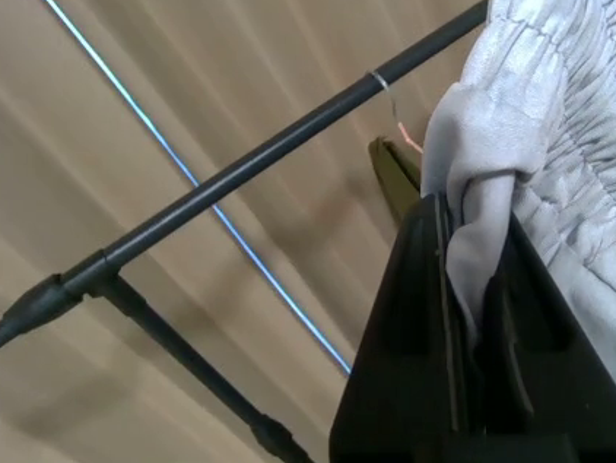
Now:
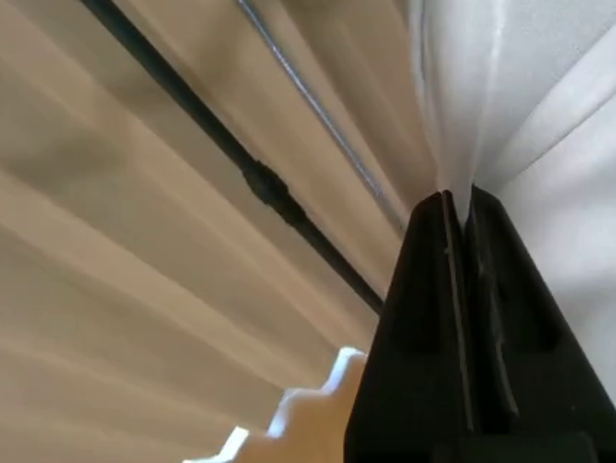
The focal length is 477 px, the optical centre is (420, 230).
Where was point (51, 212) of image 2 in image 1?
[50, 454]
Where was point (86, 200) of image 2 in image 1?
[87, 437]
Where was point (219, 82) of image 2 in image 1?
[224, 317]
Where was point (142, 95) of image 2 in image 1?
[154, 337]
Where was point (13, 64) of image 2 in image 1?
[44, 327]
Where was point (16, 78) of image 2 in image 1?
[44, 338]
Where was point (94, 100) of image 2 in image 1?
[110, 347]
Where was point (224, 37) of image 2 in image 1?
[231, 282]
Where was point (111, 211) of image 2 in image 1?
[109, 444]
